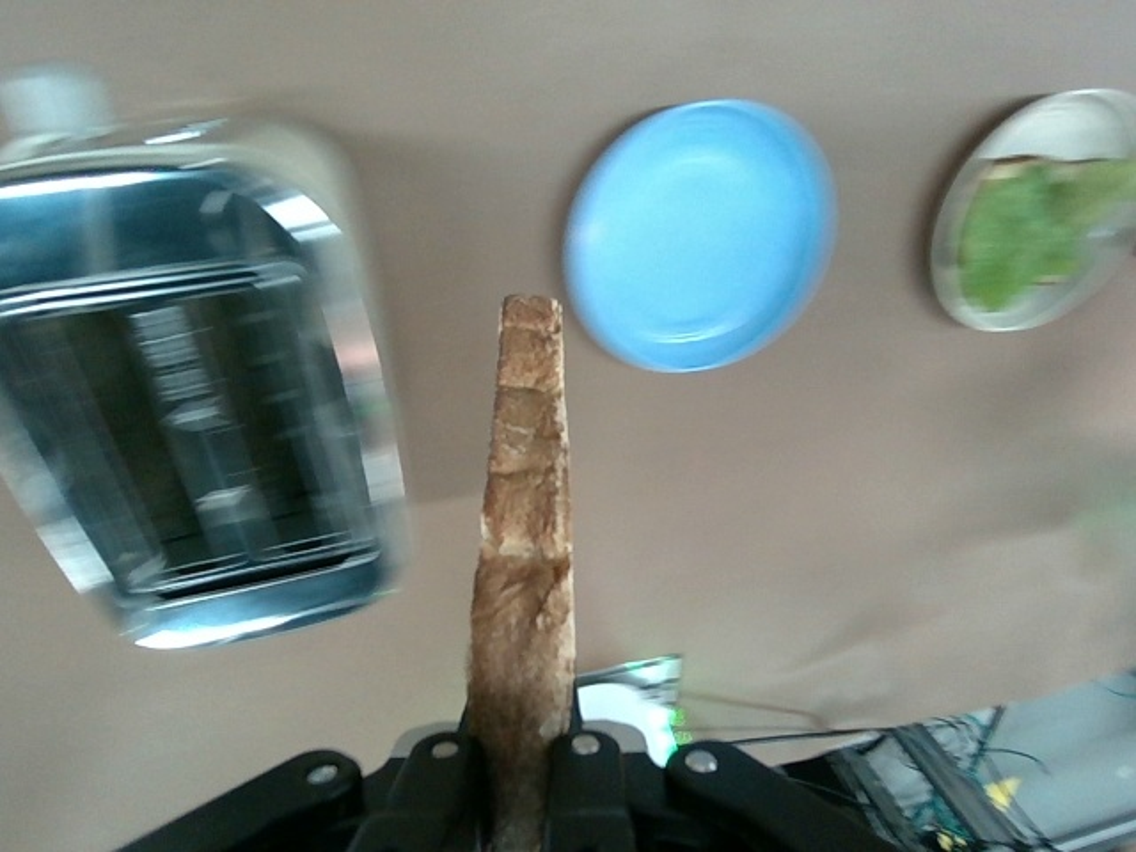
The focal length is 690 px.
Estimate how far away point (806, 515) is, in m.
0.698
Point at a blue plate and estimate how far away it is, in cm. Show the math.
Position in the image: (703, 217)
Opposite edges: (700, 103), (700, 368)
Apparent span = 368 - 103 = 265 px
Physical span ≈ 19.5 cm
Depth = focal length · physical span / apparent span = 690 · 19.5 / 265 = 50.8 cm
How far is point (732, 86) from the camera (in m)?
0.475
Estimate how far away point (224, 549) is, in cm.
34.2
